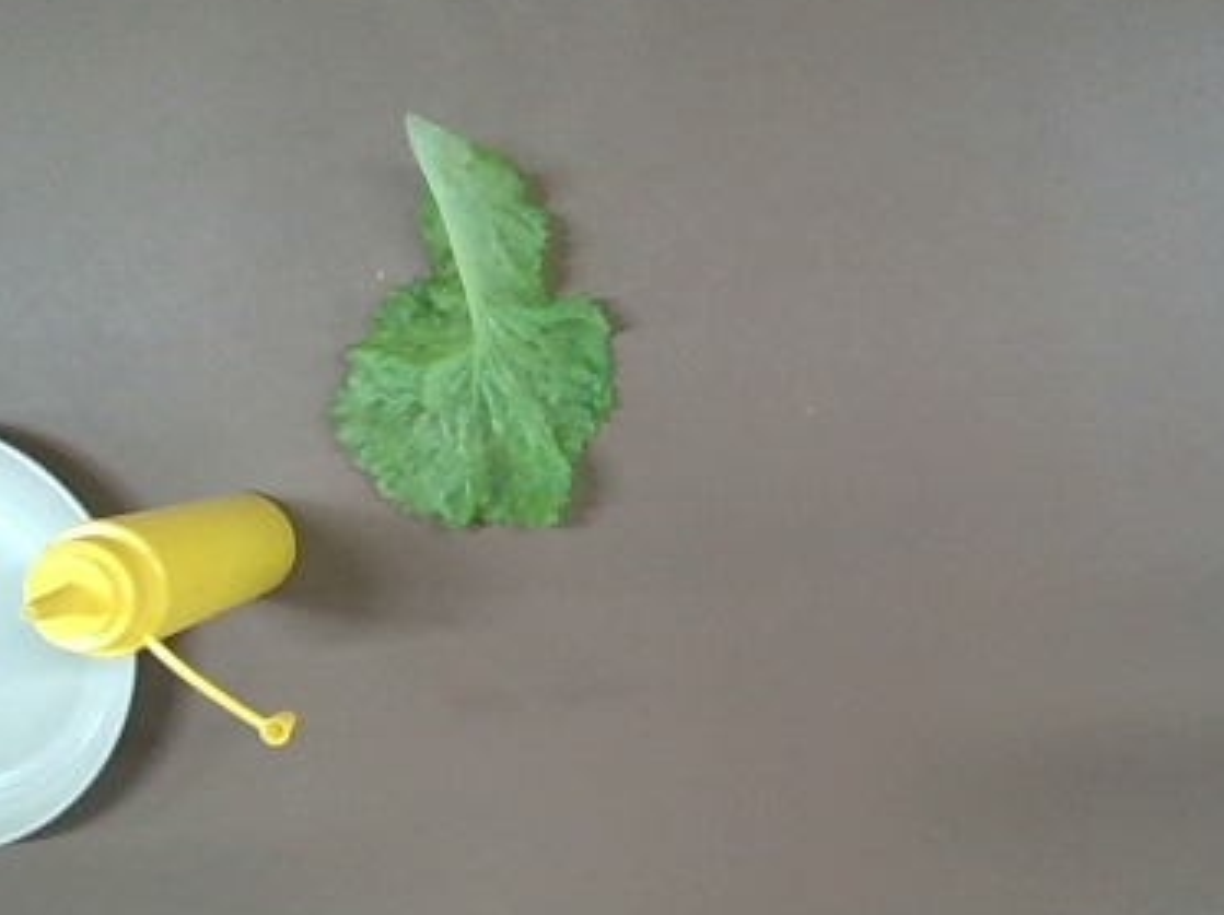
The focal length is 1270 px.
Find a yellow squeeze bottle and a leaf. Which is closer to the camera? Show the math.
Yellow squeeze bottle: pixel (119, 585), depth ≈ 41.8 cm
Leaf: pixel (474, 395), depth ≈ 54.1 cm
Compare the depths: 41.8 < 54.1
Closer: yellow squeeze bottle
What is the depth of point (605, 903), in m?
0.58
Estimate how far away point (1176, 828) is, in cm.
56.7
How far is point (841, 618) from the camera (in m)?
0.56
